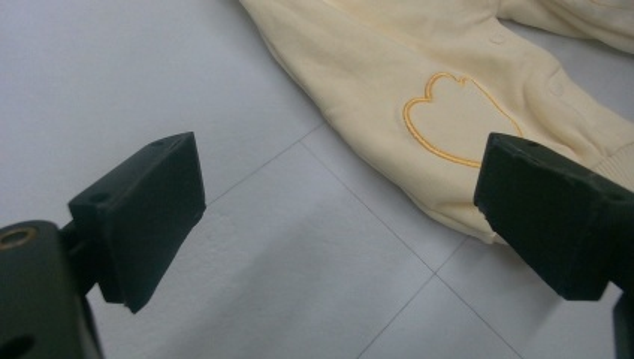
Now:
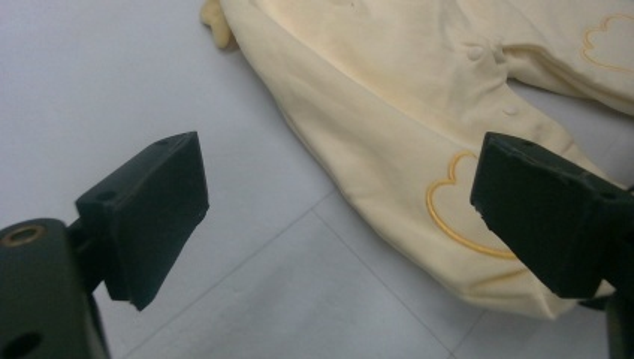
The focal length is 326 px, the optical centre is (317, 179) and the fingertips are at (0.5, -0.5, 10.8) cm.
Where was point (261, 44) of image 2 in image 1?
out of view
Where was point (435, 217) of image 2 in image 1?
[412, 129]
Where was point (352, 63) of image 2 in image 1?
out of view
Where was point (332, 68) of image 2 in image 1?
out of view
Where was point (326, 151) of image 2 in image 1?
[307, 75]
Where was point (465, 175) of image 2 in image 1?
[442, 96]
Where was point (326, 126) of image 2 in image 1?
[306, 49]
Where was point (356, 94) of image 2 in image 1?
[337, 18]
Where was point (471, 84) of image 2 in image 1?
[458, 15]
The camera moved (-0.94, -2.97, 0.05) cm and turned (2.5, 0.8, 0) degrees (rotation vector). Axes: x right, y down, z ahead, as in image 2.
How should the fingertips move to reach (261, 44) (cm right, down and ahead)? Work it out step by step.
Match in image 1: out of view, so can't triangulate
Depth by eye ≈ 19.1 cm
Right of the camera = (x - centre x) × depth / focal length = (261 - 317) × 19.1 / 326 = -3.3 cm
Down from the camera = (y - centre y) × depth / focal length = (44 - 179) × 19.1 / 326 = -7.9 cm
Offset = (right, down, depth) - fingertips = (-3.3, -7.9, 19.1) - (0.5, -0.5, 10.8) = (-3.8, -7.4, 8.3) cm
Between the fingers? no
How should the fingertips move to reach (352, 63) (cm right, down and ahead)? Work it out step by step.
Match in image 1: out of view, so can't triangulate
Depth by eye ≈ 20.8 cm
Right of the camera = (x - centre x) × depth / focal length = (352 - 317) × 20.8 / 326 = 2.2 cm
Down from the camera = (y - centre y) × depth / focal length = (63 - 179) × 20.8 / 326 = -7.4 cm
Offset = (right, down, depth) - fingertips = (2.2, -7.4, 20.8) - (0.5, -0.5, 10.8) = (1.7, -6.9, 10.0) cm
Between the fingers? no
